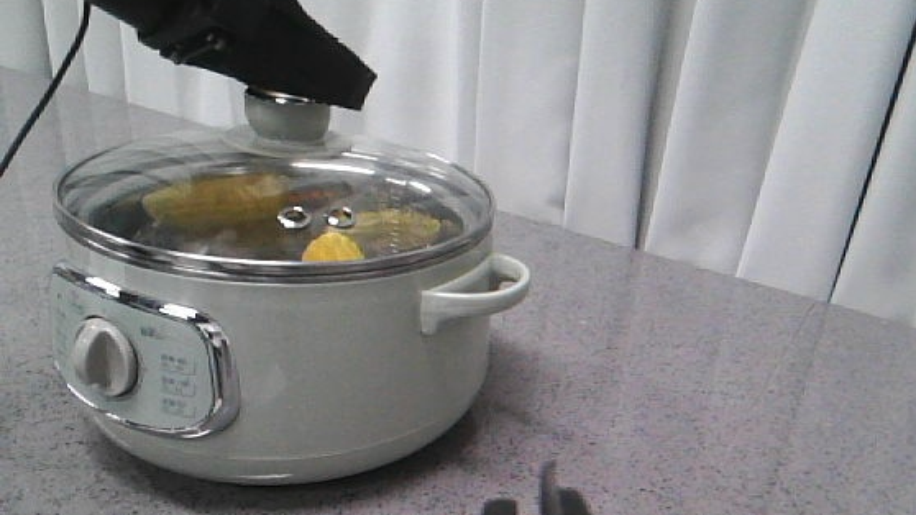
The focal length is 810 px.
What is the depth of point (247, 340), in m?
0.377
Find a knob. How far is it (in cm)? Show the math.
Location: (104, 356)
Edge pixels: (75, 338), (135, 378)
Apparent size = √((135 − 75)² + (378 − 338)²) = 72 px
Actual size ≈ 3.4 cm
Distance = focal length × actual size ÷ apparent size = 810 × 3.4 ÷ 72 = 38.2 cm
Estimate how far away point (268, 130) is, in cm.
45.8
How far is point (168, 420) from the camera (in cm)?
39.0
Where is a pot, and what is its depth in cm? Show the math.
Location: (279, 289)
Edge pixels: (53, 277), (519, 301)
Apparent size = √((519 − 53)² + (301 − 277)²) = 467 px
Actual size ≈ 22.9 cm
Distance = focal length × actual size ÷ apparent size = 810 × 22.9 ÷ 467 = 39.7 cm
